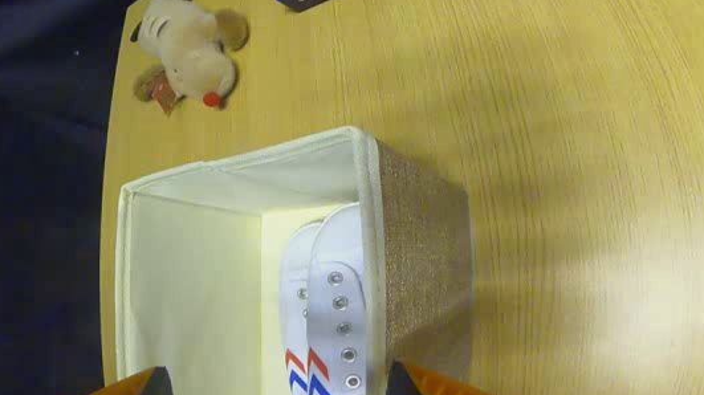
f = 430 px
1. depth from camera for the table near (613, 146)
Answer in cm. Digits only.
27.7
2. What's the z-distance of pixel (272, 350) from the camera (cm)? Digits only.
39.7
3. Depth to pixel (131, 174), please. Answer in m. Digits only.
0.599
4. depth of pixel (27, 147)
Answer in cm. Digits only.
81.3
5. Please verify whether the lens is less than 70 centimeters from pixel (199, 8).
Yes.
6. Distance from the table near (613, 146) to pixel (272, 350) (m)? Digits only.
0.364
